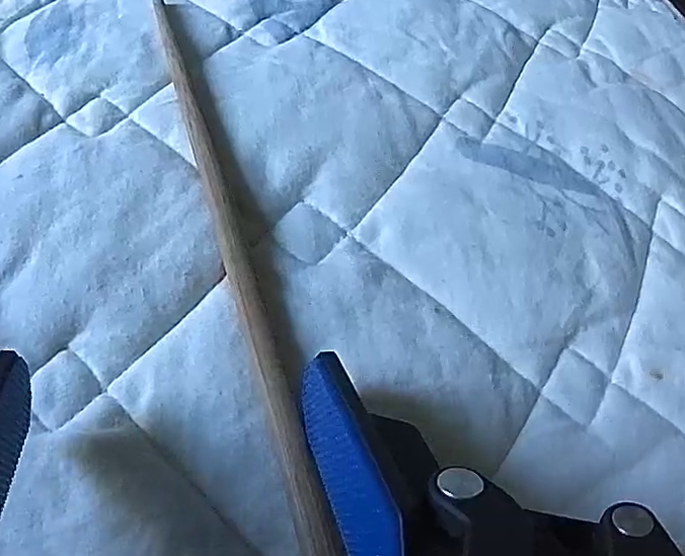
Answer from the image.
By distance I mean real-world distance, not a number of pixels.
<question>Measure how far the spot at x=18, y=129 and the spot at x=127, y=13 are from each other.</question>
<answer>About 7.5 centimetres.</answer>
<question>Measure how far the spot at x=286, y=201 and the spot at x=66, y=94 are from each other.</question>
<answer>About 8.7 centimetres.</answer>
<question>Measure how far the spot at x=416, y=306 and the spot at x=77, y=423 are from each other.</question>
<answer>About 8.6 centimetres.</answer>
<question>How much distance separates the camera from the spot at x=77, y=423?</question>
<answer>About 12.6 centimetres.</answer>
